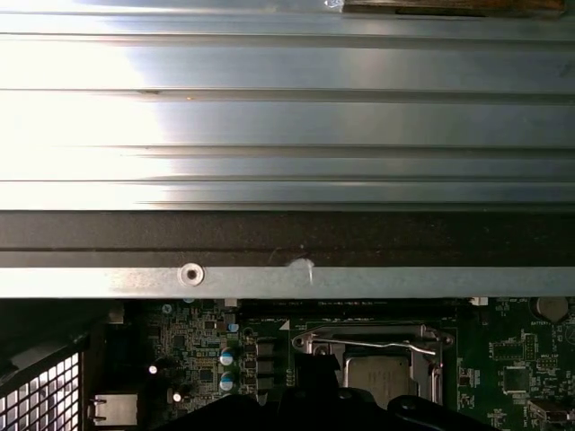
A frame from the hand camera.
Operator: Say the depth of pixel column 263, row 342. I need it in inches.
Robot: 9 inches.
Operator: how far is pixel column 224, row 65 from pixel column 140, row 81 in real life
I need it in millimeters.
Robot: 60 millimeters.
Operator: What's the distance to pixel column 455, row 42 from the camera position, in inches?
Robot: 10 inches.
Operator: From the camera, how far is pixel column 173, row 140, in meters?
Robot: 0.26 meters.
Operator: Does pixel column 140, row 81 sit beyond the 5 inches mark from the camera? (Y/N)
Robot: Y.
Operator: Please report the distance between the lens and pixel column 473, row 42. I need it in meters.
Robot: 0.26 meters.
